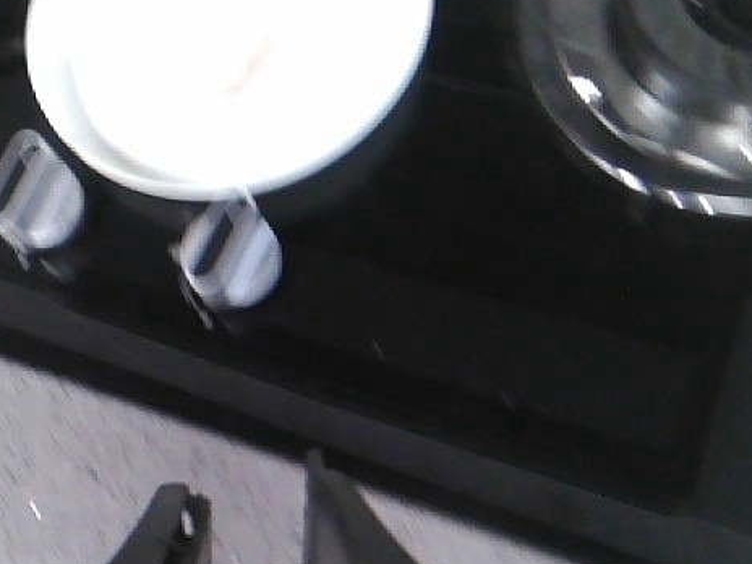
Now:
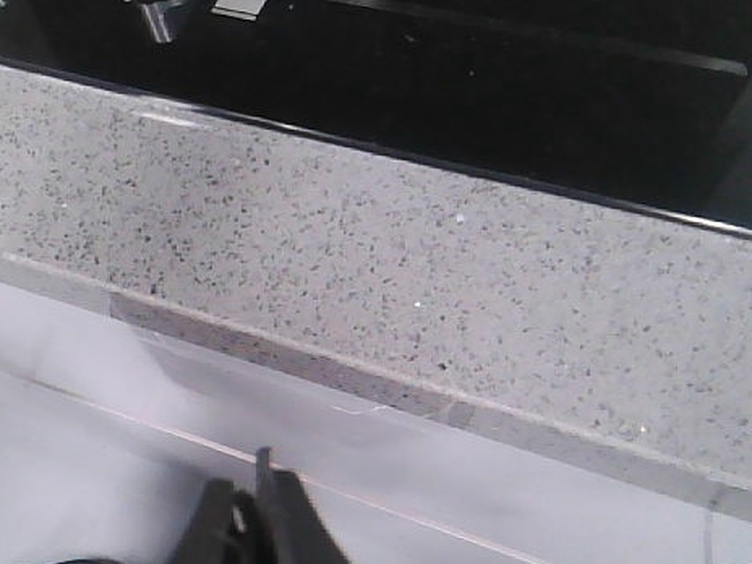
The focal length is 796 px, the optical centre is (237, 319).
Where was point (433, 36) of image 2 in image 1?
[532, 396]
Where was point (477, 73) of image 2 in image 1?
[580, 448]
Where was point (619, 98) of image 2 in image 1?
[735, 495]
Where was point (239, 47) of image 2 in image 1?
[323, 391]
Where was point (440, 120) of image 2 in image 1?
[541, 503]
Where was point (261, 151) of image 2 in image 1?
hidden
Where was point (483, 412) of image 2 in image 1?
out of view
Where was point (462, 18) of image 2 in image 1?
[563, 376]
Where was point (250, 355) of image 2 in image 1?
out of view
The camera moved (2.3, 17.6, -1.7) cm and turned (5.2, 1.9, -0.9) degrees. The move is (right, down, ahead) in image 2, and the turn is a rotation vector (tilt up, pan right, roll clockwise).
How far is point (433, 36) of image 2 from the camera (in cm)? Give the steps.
Match in image 1: (532, 396)
Lens distortion: small
Without the rotation = (532, 396) rotated by (-5.2, -1.9, 0.9) degrees = (504, 473)
Disparity in y = 473 - 36 = 437 px
Pixels from centre = 473 - 319 = 154 px
Depth = (focal length * move down - pixels from centre * move ahead) / disparity = (796 * 17.6 - 154 * (-1.7)) / 437 = (14009.6 - (-261.8)) / 437 = 14271.4 / 437 = 32.7 cm
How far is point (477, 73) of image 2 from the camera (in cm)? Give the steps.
Match in image 1: (580, 448)
Lens distortion: small
Without the rotation = (580, 448) rotated by (-5.2, -1.9, 0.9) degrees = (553, 526)
Disparity in y = 526 - 73 = 453 px
Pixels from centre = 526 - 319 = 207 px
Depth = (focal length * move down - pixels from centre * move ahead) / disparity = (796 * 17.6 - 207 * (-1.7)) / 453 = (14009.6 - (-351.9)) / 453 = 14361.5 / 453 = 31.7 cm
